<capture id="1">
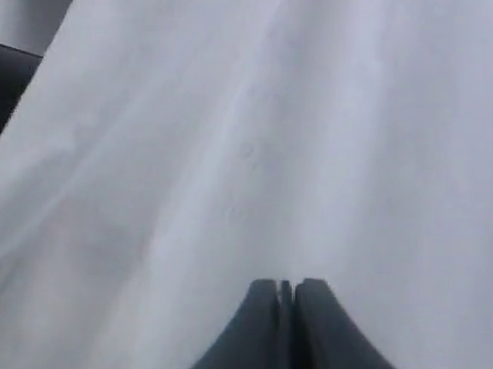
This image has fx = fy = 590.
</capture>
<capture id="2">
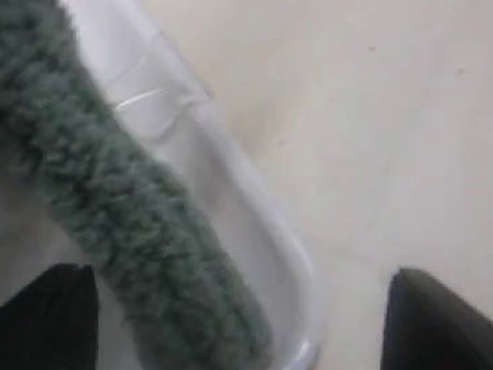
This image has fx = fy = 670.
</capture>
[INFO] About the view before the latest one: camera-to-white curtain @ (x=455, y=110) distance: 760 mm
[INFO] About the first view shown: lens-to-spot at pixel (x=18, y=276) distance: 660 mm
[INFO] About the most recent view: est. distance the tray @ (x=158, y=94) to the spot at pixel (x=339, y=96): 59 mm
